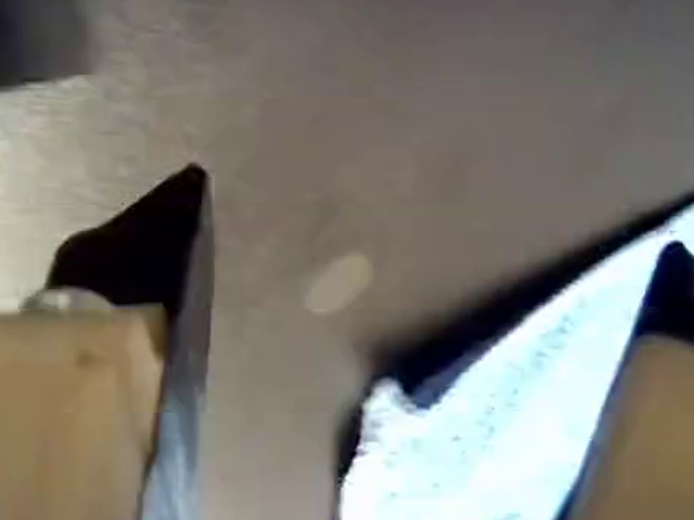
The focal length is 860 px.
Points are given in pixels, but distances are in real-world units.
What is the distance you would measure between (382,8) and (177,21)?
36mm

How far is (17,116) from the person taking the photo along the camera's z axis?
0.386ft

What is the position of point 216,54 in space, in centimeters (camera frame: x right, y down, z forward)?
(-2.0, -3.1, 12.9)

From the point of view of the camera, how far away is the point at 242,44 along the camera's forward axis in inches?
5.14

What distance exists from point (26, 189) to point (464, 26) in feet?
0.263

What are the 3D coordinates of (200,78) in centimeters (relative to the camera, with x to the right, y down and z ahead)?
(-2.2, -2.7, 13.0)

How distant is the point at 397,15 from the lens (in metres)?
0.144

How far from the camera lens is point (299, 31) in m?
0.135

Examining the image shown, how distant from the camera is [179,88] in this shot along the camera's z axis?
129mm

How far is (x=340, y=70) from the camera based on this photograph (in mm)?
144

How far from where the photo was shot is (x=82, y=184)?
0.130 m

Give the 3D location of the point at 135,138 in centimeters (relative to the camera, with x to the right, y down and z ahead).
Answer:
(-3.2, -1.8, 13.0)

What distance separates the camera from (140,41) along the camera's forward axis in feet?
0.396

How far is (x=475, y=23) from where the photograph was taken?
0.156 meters
